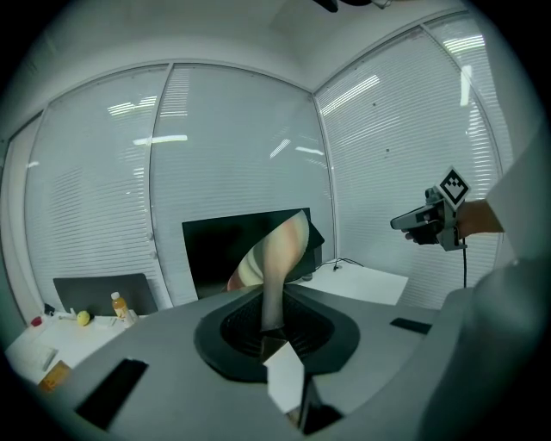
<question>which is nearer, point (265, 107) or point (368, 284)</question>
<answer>Point (368, 284)</answer>
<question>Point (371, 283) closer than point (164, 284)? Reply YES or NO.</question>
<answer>NO</answer>
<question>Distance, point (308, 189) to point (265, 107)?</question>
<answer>71.3cm</answer>
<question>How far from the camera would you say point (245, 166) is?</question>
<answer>72.9cm</answer>
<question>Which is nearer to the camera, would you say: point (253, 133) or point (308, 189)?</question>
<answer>Point (253, 133)</answer>
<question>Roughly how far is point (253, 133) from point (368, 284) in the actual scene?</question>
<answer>116.8cm</answer>
